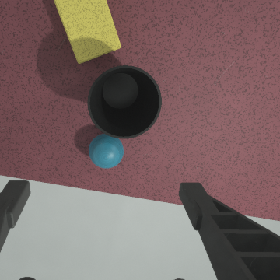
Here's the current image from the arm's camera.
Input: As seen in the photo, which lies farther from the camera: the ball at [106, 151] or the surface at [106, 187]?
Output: The surface at [106, 187]
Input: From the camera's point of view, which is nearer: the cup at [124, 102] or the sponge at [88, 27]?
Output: The sponge
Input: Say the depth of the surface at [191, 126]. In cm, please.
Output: Roughly 44.0 centimetres
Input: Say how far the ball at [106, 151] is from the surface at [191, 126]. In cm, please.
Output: Roughly 15.4 centimetres
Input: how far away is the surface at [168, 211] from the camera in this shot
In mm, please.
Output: Roughly 1419 millimetres
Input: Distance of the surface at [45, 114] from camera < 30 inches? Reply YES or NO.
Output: YES
